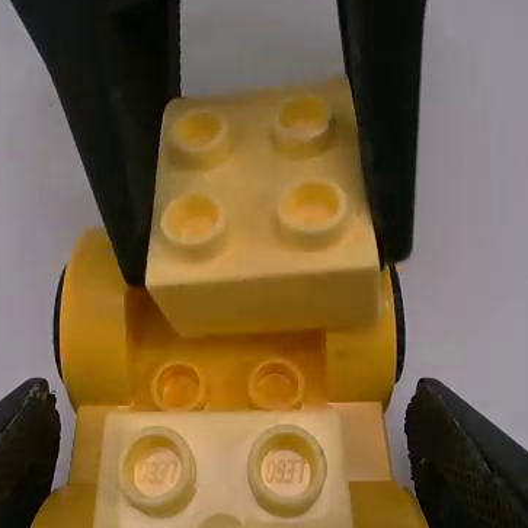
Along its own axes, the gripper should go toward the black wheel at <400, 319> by 0.029 metres to the right and 0.015 metres up.
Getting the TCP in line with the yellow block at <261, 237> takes 0.005 metres to the right and 0.033 metres up.
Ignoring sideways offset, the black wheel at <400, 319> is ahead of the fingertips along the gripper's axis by 0.006 metres.
